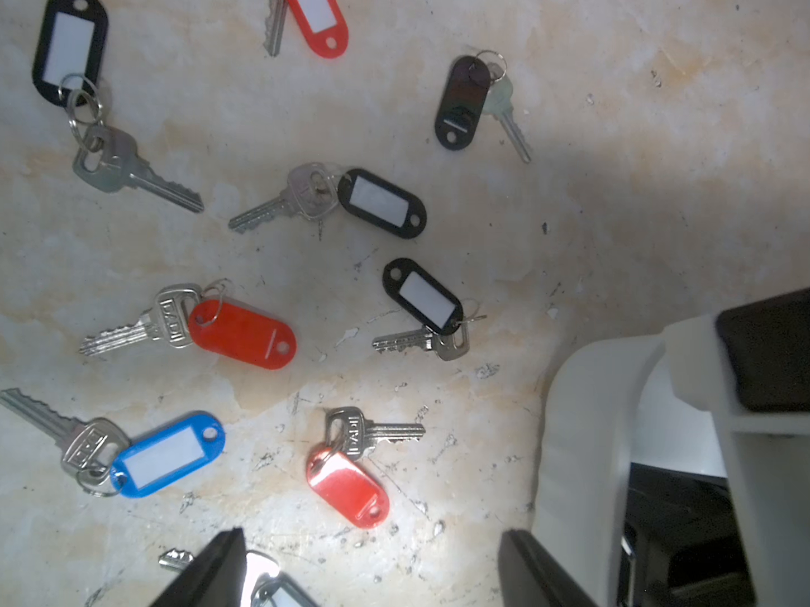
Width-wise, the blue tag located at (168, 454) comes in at 0.02 m.
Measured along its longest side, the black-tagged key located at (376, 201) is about 0.05 m.
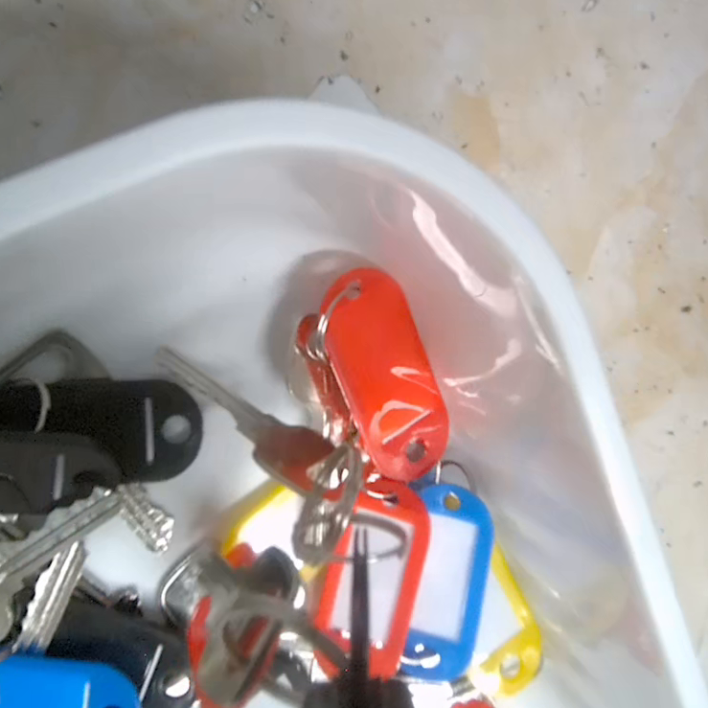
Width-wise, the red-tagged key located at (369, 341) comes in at 0.02 m.
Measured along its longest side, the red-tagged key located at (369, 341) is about 0.05 m.
